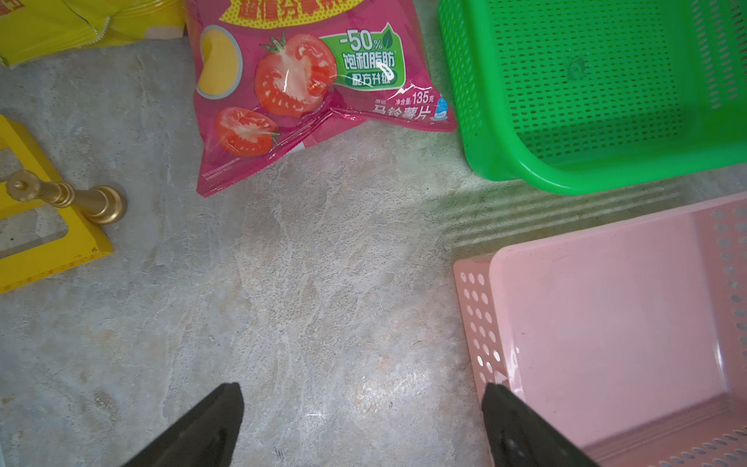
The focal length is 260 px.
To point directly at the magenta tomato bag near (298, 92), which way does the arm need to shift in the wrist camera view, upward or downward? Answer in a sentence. Judging by the wrist camera, the tool tip reaches alignment with the magenta tomato bag near (298, 92) by moving up.
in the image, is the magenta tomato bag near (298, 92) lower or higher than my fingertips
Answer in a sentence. In the image, the magenta tomato bag near (298, 92) appears higher than the fingertips.
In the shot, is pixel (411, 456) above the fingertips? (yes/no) No.
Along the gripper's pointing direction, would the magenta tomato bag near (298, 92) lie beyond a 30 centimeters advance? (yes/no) no
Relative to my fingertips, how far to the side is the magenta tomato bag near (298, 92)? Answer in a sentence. Relative to the jaws, the side-to-side position of the magenta tomato bag near (298, 92) is 4.3 centimeters to the left.
